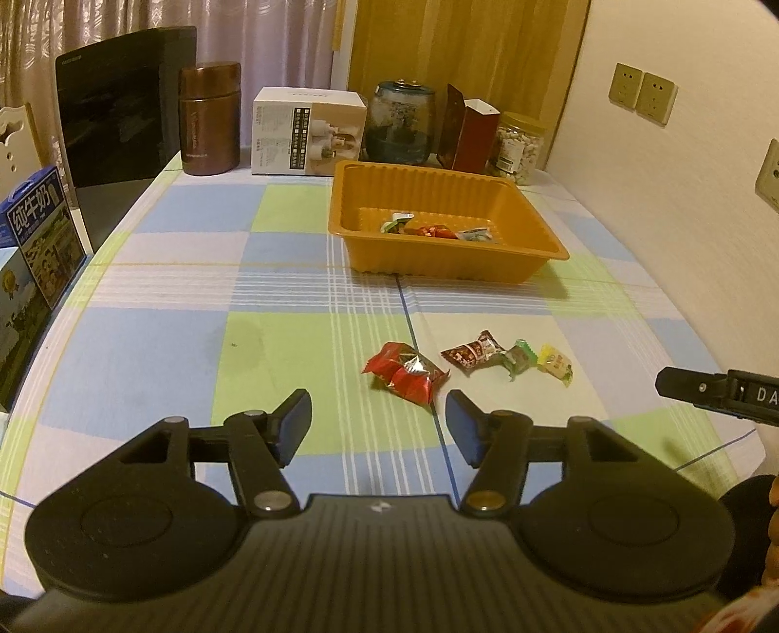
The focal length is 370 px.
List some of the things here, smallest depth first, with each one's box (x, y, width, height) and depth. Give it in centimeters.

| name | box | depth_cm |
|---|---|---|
| red candy wrapper | [362, 342, 86, 63] | 28.0 |
| brown wrapped candy | [441, 330, 64, 41] | 31.2 |
| green wrapped candy | [501, 339, 37, 42] | 31.7 |
| yellow wrapped candy | [538, 344, 35, 43] | 31.8 |
| green wrapped candy | [380, 212, 34, 22] | 43.4 |
| red candy wrapper | [404, 224, 54, 15] | 45.1 |
| brown cylindrical canister | [179, 62, 62, 113] | 45.6 |
| orange plastic basket | [329, 161, 240, 122] | 50.4 |
| white cardboard box | [251, 87, 116, 89] | 52.1 |
| black monitor | [56, 26, 140, 224] | 55.1 |
| dark glass jar | [366, 80, 69, 85] | 57.6 |
| dark red box | [437, 84, 63, 90] | 58.8 |
| clear plastic jar | [487, 112, 59, 73] | 62.7 |

